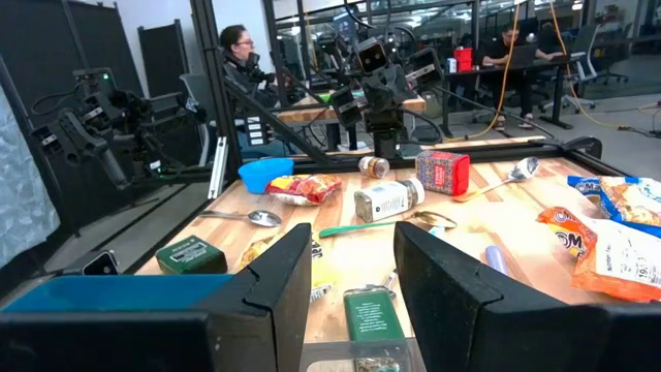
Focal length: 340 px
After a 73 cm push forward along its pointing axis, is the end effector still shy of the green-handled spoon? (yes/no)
no

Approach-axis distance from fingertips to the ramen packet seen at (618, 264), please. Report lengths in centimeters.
15.4 cm

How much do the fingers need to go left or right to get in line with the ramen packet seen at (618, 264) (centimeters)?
right by 24.4 cm

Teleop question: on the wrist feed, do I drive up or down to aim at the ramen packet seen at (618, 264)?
down

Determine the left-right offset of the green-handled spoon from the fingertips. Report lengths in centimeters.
right by 13.2 cm

